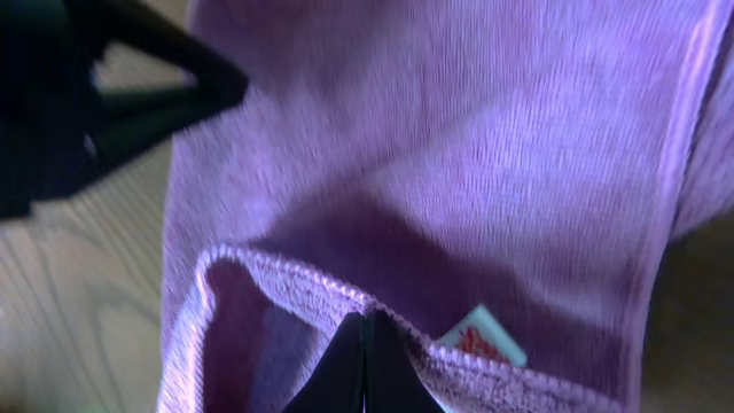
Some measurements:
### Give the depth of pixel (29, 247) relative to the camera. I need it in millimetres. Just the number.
277

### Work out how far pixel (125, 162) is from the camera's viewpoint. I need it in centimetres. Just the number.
12

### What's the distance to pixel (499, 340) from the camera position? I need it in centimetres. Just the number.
12

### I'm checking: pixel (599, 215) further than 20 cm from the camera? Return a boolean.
False

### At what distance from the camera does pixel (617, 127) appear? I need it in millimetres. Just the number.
101

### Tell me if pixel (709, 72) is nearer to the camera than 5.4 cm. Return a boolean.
False

